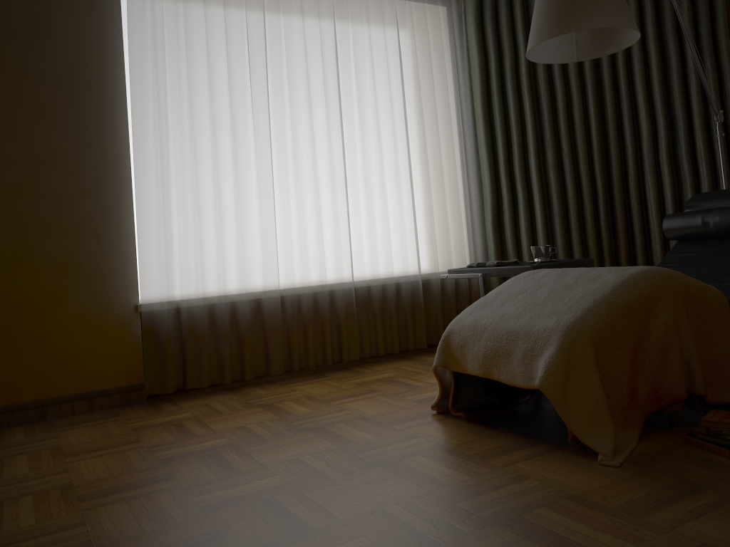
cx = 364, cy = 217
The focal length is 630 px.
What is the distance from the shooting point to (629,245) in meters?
3.87

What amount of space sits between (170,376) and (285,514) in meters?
1.62

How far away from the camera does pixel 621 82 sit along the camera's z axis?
3872mm

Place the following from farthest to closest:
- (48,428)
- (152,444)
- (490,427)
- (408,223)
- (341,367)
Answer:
(408,223), (341,367), (48,428), (152,444), (490,427)

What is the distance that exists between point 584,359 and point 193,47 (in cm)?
247

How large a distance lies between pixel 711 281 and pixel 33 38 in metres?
3.22

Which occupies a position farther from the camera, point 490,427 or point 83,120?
point 83,120

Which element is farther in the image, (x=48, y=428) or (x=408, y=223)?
(x=408, y=223)

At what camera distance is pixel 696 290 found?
2.15 meters

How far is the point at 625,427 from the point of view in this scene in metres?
1.91

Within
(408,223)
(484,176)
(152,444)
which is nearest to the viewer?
(152,444)

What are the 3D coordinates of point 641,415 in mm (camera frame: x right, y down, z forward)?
(859, 619, 1959)

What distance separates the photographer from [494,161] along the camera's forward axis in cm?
406

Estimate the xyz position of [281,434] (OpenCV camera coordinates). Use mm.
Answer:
(-306, 796, 2298)

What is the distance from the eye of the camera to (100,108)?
3.09 metres

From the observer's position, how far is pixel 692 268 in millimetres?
2785

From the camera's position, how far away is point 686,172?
3728 mm

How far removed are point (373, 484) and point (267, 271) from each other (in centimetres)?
174

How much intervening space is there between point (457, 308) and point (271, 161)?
1.51 metres

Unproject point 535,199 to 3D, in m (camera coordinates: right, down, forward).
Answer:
(1.06, -0.11, 3.93)

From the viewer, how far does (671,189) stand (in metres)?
3.75

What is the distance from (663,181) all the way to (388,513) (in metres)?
3.02

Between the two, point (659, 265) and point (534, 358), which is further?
point (659, 265)
